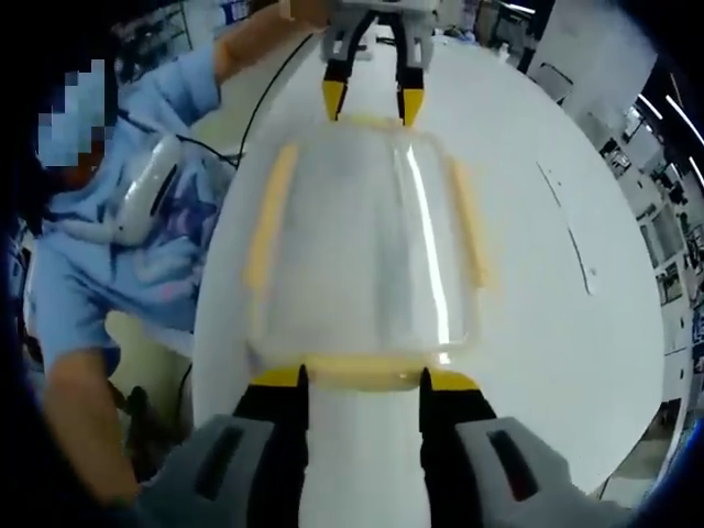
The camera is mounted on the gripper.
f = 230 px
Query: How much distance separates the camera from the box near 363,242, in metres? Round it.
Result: around 0.23 m
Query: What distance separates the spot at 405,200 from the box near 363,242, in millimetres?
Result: around 70 mm
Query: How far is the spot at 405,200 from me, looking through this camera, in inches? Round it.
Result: around 10 in
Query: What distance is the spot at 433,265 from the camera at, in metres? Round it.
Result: around 0.23 m
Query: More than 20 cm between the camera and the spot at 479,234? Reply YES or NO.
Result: YES
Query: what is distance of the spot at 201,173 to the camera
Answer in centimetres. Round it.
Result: around 29 cm
